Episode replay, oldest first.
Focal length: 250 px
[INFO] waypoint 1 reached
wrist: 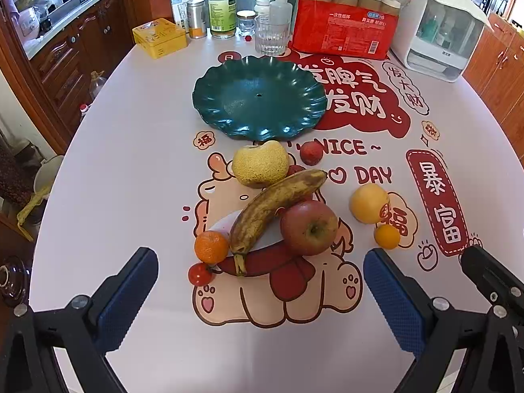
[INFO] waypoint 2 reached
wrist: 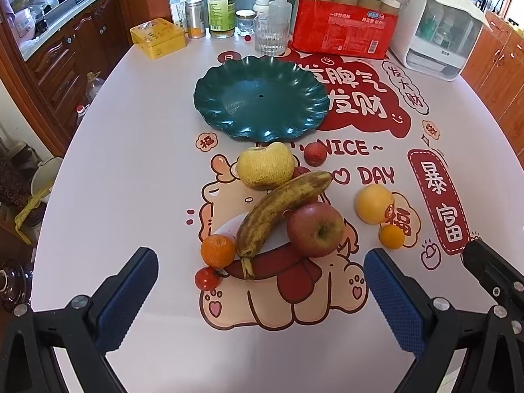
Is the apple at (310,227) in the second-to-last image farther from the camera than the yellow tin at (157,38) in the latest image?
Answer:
No
